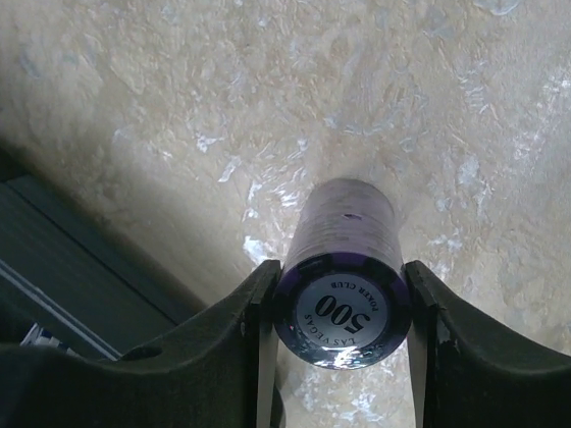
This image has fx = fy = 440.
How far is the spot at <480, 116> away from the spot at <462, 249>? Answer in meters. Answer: I'd say 0.056 meters.
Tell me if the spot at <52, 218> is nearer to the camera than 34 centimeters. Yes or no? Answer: yes
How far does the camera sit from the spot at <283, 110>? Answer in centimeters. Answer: About 17.8 centimeters from the camera.
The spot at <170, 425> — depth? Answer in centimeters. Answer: The depth is 5.8 centimeters.
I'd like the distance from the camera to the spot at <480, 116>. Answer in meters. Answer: It's about 0.162 meters away.
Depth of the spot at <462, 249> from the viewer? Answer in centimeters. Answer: I'd say 18.1 centimeters.
